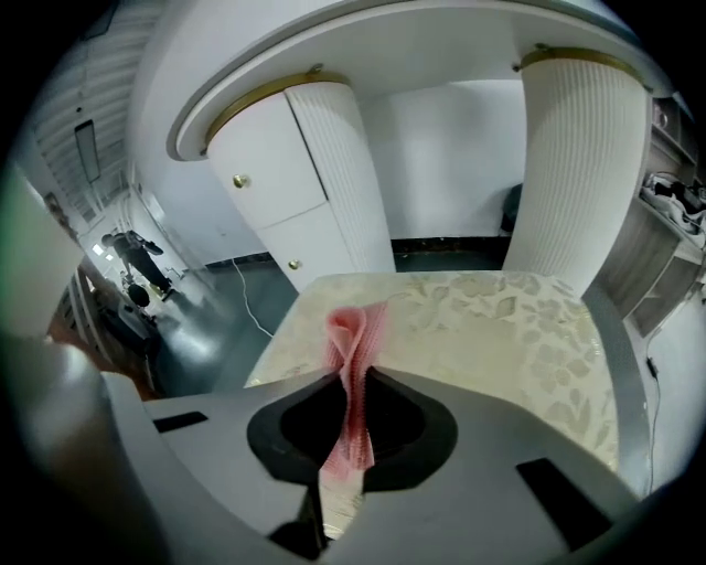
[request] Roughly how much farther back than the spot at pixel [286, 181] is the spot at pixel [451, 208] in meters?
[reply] 0.374 m
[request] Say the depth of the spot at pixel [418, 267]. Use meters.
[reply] 0.820 m
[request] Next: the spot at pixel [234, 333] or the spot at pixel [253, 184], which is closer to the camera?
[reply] The spot at pixel [253, 184]
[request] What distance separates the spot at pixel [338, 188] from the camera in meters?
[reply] 0.321 m
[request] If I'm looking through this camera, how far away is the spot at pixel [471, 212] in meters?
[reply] 0.623 m
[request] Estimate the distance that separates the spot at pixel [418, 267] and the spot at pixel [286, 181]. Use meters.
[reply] 0.722 m
